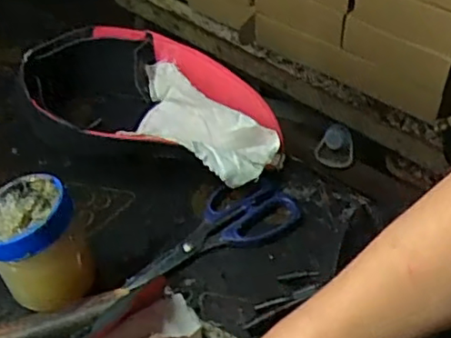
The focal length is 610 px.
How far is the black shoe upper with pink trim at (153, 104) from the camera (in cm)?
64.5
